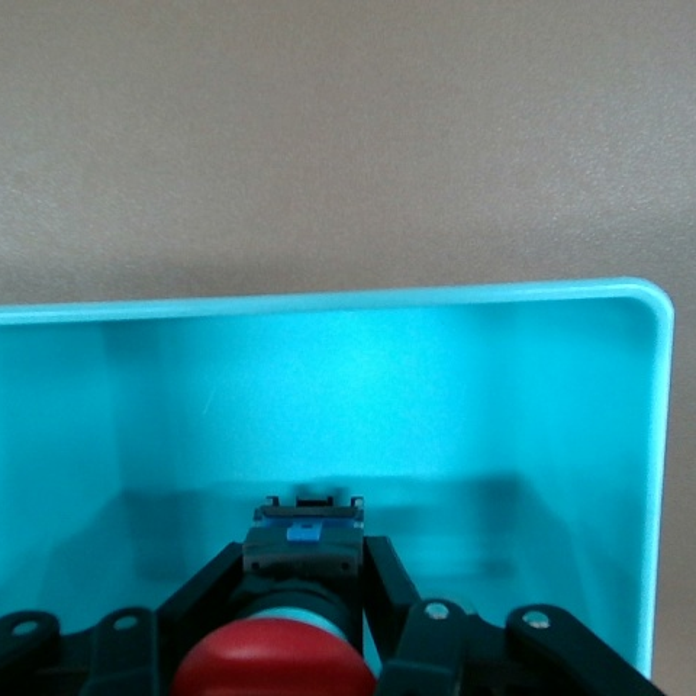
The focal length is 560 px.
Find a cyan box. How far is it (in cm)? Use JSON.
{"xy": [7, 435], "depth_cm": 12.9}
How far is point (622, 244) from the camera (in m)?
0.161
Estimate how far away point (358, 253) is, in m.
0.163
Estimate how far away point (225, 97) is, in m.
0.157
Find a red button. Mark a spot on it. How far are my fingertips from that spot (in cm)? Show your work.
Where the fingertips would meet: pixel (308, 566), depth ≈ 16.4 cm
Red button: pixel (268, 659), depth ≈ 9.6 cm
Forward = object depth - fingertip depth = 9.6 - 16.4 = -6.8 cm
Right of the fingertips ≈ -0.3 cm
Down from the fingertips ≈ -1.0 cm
Total distance = √(forward² + right² + down²) = √((-6.8)² + (-0.3)² + (-1.0)²) = 6.9 cm
